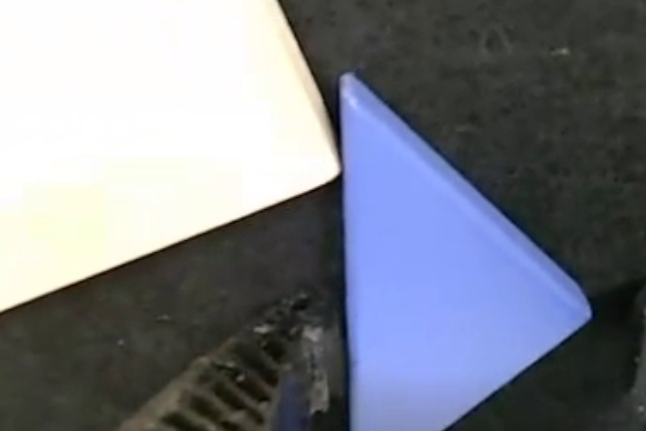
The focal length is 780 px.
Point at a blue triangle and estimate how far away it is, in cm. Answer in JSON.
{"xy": [455, 302], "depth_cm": 11.3}
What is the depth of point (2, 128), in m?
0.10
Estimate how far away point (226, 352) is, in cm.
10.7
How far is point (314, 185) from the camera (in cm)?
11.0
